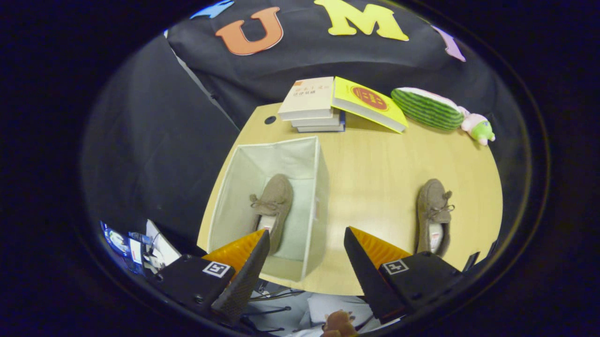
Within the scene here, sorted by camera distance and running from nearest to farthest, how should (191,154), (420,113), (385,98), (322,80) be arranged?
1. (420,113)
2. (385,98)
3. (322,80)
4. (191,154)

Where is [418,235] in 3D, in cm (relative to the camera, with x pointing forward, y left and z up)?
(27.1, -27.7, -17.1)

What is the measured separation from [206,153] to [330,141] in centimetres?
74.5

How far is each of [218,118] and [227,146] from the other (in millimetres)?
222

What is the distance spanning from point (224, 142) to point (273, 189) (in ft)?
2.369

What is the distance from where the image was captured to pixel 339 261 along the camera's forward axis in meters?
0.294

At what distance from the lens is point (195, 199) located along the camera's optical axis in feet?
2.543

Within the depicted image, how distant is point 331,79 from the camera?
0.508m

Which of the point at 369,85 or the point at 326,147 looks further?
the point at 369,85

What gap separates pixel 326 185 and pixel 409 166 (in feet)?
0.854

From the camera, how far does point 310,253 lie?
0.189 meters

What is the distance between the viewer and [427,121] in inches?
15.18

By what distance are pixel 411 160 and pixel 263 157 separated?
1.369 feet

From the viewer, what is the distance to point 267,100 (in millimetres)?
744

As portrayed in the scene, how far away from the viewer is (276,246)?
13.24 inches

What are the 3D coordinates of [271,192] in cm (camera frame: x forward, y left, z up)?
(37.3, 8.3, -5.1)

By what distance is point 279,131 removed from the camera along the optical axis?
568 millimetres

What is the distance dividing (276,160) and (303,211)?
0.525 feet

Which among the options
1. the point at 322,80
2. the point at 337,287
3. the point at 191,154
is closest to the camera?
the point at 337,287

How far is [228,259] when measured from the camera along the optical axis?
8.3 centimetres

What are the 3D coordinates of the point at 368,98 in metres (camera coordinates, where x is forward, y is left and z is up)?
(0.410, -0.205, 0.281)

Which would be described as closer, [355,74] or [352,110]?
[352,110]

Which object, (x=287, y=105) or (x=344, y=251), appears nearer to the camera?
(x=344, y=251)
